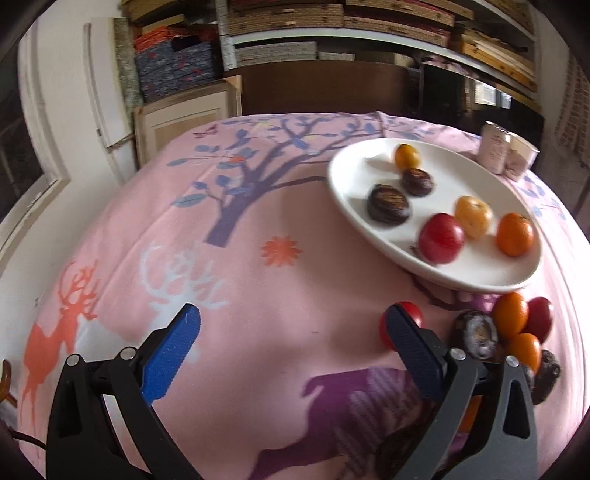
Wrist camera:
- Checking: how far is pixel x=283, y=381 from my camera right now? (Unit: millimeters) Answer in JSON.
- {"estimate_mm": 117}
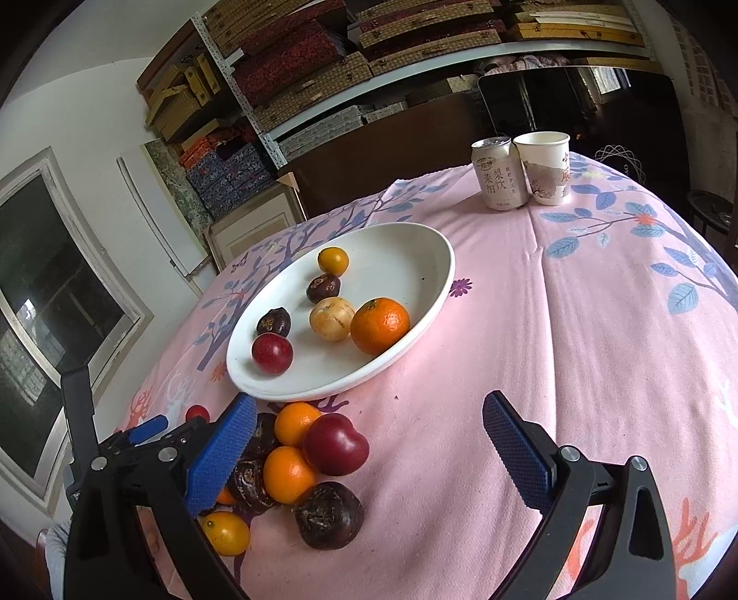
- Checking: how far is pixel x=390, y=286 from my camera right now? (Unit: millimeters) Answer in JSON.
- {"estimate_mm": 295}
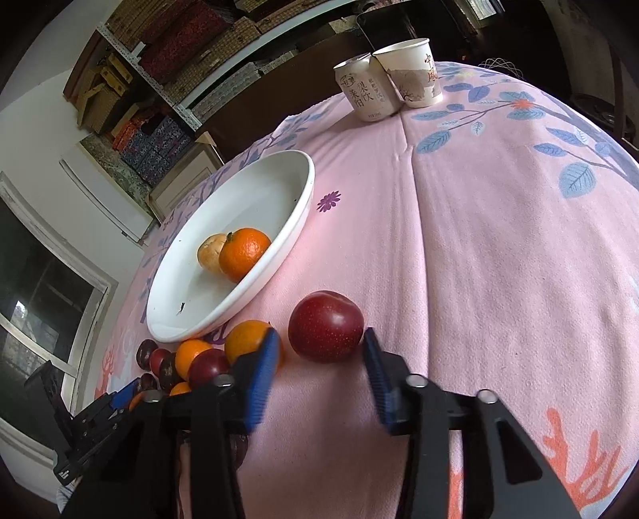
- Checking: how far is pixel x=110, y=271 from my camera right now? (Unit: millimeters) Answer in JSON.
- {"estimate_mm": 1016}
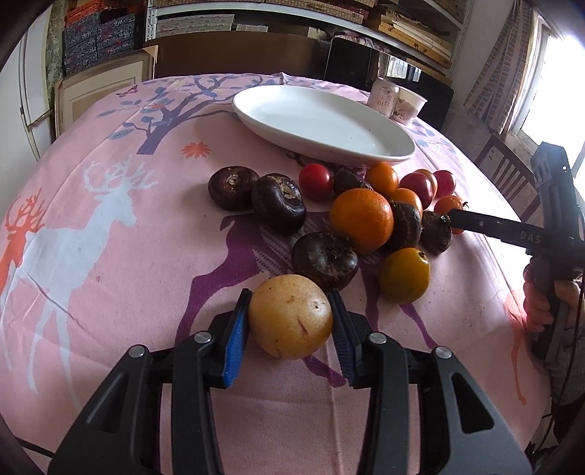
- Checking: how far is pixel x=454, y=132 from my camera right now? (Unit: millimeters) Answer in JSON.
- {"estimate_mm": 1151}
